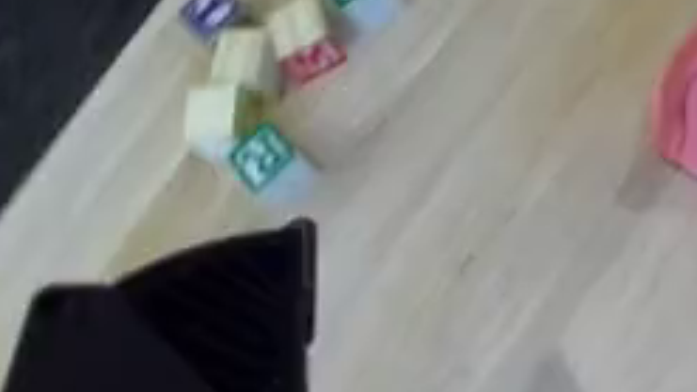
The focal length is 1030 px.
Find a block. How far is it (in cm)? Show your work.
Position in the image: (221, 105)
Endpoints: (221, 86), (221, 162)
Size in the image = 162 − 86 = 76 px
True size ≈ 4.1 cm
Depth = focal length × true size / size in the image = 1030 × 4.1 / 76 = 55.6 cm
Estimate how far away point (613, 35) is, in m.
0.494
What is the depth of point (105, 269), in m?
0.581
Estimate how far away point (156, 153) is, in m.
0.591
